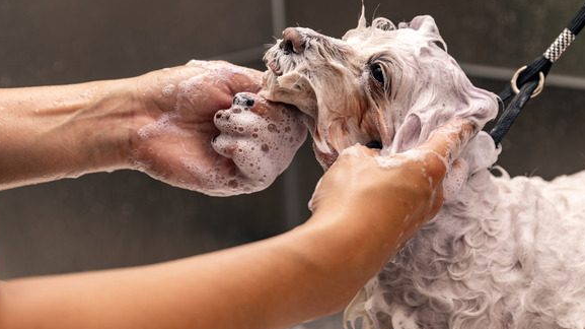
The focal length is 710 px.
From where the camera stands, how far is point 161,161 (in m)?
0.76

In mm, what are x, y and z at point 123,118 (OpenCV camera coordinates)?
(-187, -51, 784)

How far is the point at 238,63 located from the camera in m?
1.60

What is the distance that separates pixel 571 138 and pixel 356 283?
1.00 meters

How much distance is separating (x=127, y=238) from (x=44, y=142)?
0.86 metres

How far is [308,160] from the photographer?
1691 millimetres

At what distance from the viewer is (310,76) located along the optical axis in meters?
0.62

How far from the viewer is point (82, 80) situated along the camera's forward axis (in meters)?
1.38

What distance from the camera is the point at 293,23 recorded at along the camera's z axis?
1613 mm

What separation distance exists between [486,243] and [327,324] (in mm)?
1007

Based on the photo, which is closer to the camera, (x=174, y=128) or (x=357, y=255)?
(x=357, y=255)

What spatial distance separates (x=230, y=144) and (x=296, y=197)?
1075 mm

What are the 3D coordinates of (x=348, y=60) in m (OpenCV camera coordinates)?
(0.05, -0.09, 0.63)

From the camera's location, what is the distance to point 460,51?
134 centimetres

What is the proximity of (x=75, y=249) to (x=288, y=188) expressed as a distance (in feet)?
1.74

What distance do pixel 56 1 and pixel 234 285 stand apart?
1.05 metres

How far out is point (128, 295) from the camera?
385mm

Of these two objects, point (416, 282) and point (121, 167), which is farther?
point (121, 167)

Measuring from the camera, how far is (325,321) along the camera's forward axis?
1.63 meters

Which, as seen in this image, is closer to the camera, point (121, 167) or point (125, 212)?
point (121, 167)

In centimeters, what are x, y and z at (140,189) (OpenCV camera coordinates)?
(-33, 5, 155)

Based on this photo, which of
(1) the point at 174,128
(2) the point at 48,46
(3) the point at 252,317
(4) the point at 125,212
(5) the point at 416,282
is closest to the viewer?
(3) the point at 252,317

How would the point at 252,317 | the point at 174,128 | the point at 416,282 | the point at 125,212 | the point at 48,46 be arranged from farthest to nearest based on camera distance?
the point at 125,212
the point at 48,46
the point at 174,128
the point at 416,282
the point at 252,317
